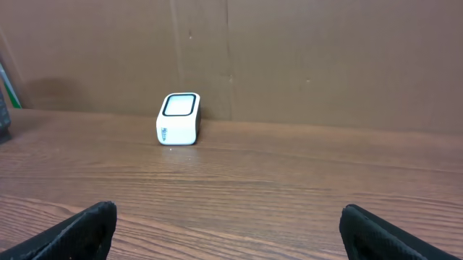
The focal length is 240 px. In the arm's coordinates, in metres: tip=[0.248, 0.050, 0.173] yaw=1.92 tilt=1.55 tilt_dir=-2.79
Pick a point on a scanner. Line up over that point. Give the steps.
Scanner: pixel (179, 119)
Where the gripper would land: below the picture
Gap right in the picture ≈ -0.120 m
Gap up in the picture ≈ 0.406 m
Picture right, in the arm's axes = (cos(yaw), sin(yaw)) = (cos(1.92), sin(1.92)) = (-0.342, 0.940)
Picture up, in the arm's axes = (-sin(yaw), cos(yaw)) = (-0.940, -0.342)
Move = gap right × picture right + gap up × picture up = -0.120 × (-0.342, 0.940) + 0.406 × (-0.940, -0.342) = (-0.341, -0.252) m
Target = tip + move = (0.248, 0.050) + (-0.341, -0.252) = (-0.093, -0.202) m
Distance to move = √((-0.341)² + (-0.252)²) = 0.424 m
Lined up to begin with (within 0.02 m)? 0.424 ≥ 0.02, so no
